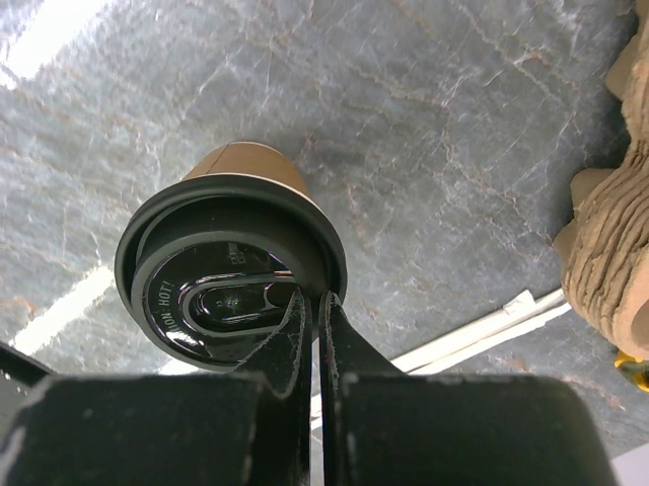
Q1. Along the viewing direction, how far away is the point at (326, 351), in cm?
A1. 9.1

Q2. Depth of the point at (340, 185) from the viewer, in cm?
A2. 24.3

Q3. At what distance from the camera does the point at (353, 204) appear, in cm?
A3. 25.1

